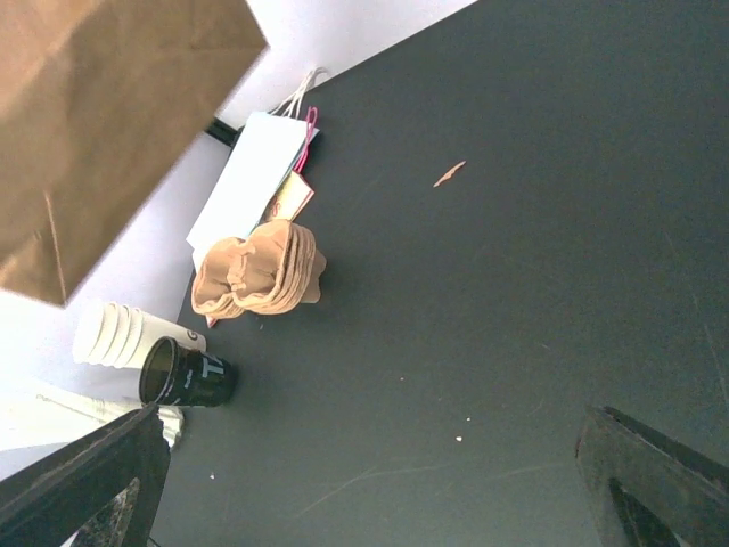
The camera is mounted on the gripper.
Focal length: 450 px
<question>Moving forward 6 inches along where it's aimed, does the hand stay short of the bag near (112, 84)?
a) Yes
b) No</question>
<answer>a) Yes</answer>
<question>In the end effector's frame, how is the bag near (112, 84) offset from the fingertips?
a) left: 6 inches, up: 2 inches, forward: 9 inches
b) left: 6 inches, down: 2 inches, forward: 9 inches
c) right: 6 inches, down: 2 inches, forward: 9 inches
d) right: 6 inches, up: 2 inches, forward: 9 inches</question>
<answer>a) left: 6 inches, up: 2 inches, forward: 9 inches</answer>
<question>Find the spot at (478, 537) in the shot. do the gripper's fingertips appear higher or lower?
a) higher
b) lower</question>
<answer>a) higher</answer>
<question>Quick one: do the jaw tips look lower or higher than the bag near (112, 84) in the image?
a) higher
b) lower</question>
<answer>b) lower</answer>
